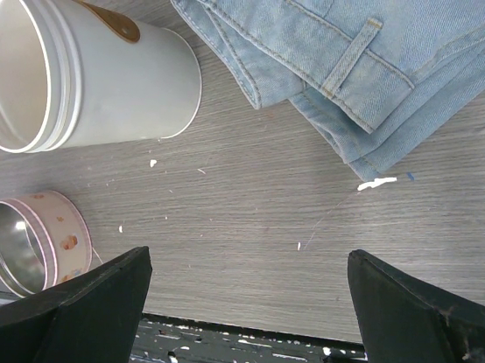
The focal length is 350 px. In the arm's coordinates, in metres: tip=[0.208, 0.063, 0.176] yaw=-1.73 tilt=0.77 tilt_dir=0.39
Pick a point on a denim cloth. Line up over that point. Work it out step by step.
Denim cloth: at (376, 72)
Spot straight below the gripper: (338, 193)
Gap right in the image: about 0.029 m
Gap up in the image: about 0.091 m
Image right, in the arm's axes = (cos(yaw), sin(yaw)) = (cos(-1.73), sin(-1.73)) = (-0.159, -0.987)
Image up, in the arm's axes = (-sin(yaw), cos(yaw)) = (0.987, -0.159)
Move = gap right * image right + gap up * image up = 0.029 * (-0.159, -0.987) + 0.091 * (0.987, -0.159) = (0.085, -0.043) m
New position = tip + move = (0.208, 0.063) + (0.085, -0.043) = (0.293, 0.020) m
Distance to move = sqrt(0.085^2 + (-0.043)^2) = 0.095 m
Lined up before the move (within 0.02 m)? 0.095 >= 0.02, so no
